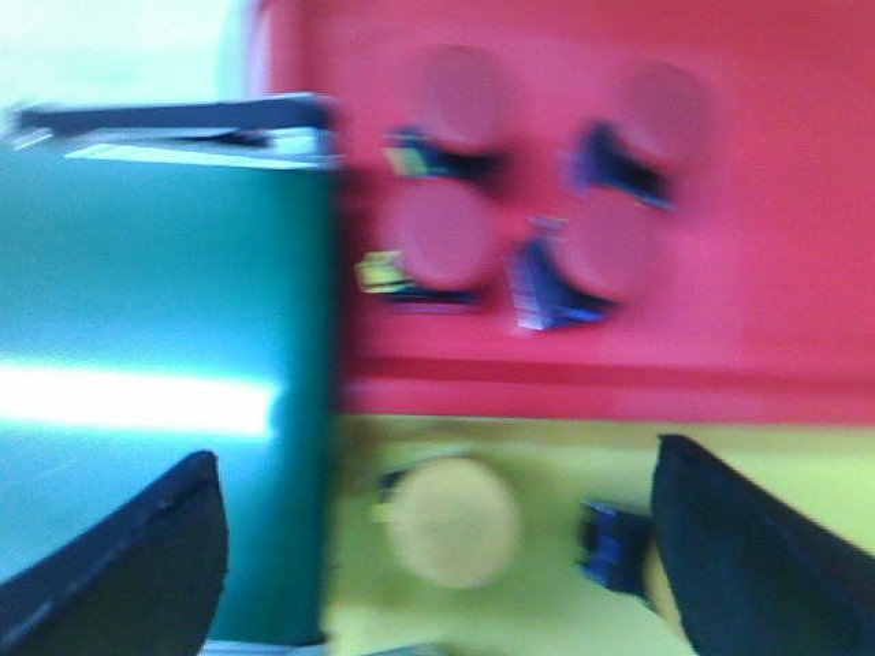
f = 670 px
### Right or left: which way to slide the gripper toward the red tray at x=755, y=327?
right

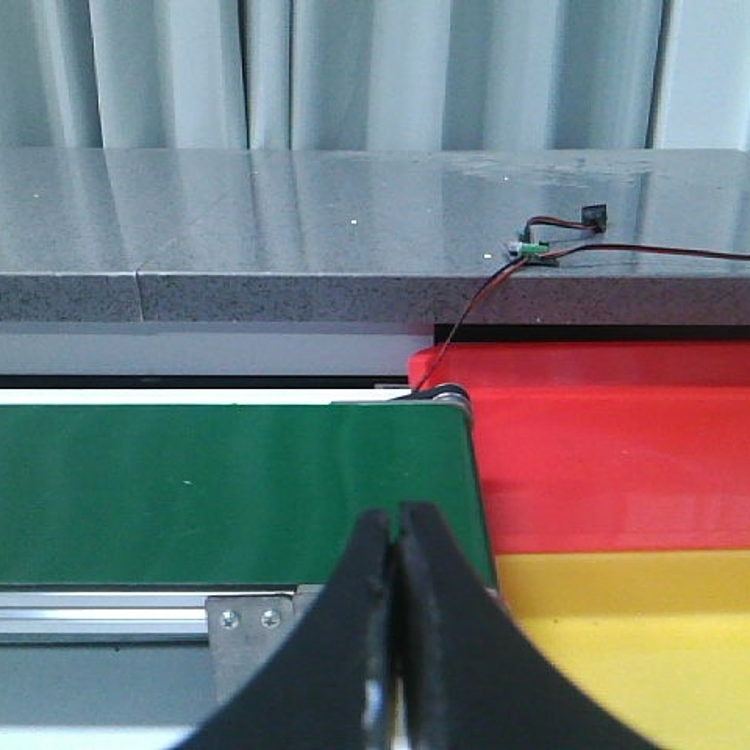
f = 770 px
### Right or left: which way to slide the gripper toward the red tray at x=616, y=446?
right

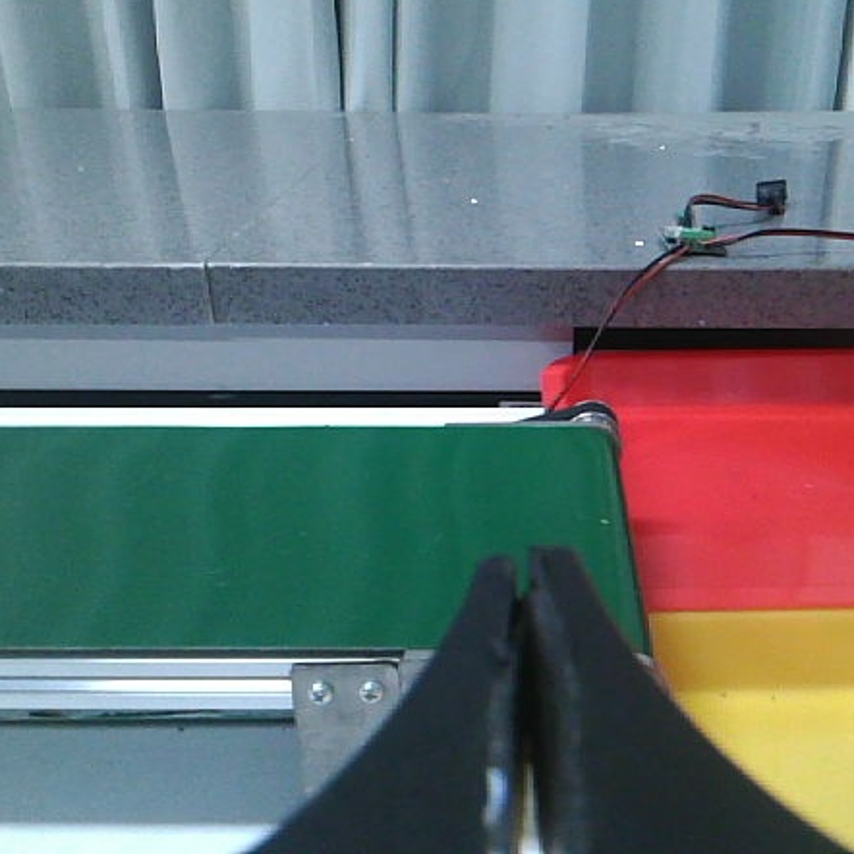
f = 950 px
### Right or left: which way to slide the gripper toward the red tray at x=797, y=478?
right

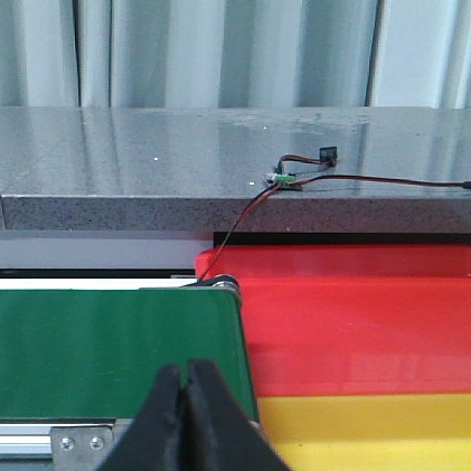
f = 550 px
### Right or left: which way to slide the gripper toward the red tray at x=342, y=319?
right

